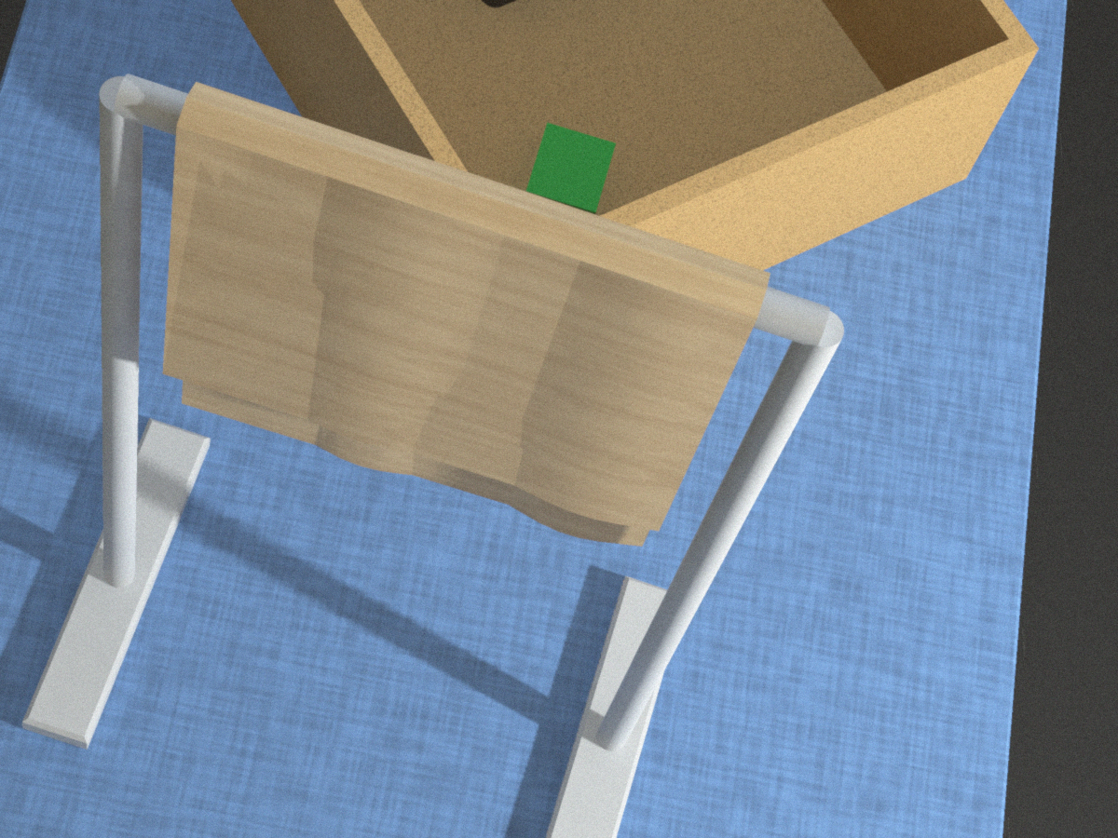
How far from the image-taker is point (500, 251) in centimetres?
81.1

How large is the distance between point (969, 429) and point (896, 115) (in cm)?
16.8

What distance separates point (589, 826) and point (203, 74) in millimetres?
438

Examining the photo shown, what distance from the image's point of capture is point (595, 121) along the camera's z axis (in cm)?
131.9

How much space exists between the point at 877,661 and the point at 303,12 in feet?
1.36

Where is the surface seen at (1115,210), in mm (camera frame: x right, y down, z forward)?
(502, -188, 2297)

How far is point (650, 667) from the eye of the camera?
1.06 metres

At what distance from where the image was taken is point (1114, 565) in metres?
2.13

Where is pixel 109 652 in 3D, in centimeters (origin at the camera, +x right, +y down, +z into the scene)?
(-20.1, 10.5, 114.0)

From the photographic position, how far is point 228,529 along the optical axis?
3.899 feet

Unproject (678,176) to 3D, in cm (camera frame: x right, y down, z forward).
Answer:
(6.2, -12.5, 131.2)

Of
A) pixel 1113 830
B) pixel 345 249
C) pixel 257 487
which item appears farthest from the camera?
pixel 1113 830

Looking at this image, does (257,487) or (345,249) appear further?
(257,487)

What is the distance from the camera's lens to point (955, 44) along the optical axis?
128.0 centimetres

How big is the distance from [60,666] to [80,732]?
33mm

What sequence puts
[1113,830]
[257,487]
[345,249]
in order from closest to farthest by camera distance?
[345,249]
[257,487]
[1113,830]

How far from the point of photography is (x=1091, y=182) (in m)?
2.31

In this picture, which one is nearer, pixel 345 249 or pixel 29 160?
pixel 345 249

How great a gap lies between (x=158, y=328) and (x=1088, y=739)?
3.544 feet

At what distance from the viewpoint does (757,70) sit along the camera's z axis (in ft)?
4.43

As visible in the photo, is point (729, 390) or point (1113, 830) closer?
point (729, 390)

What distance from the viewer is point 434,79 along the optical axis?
1.31 metres

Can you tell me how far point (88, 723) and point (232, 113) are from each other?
1.344 ft
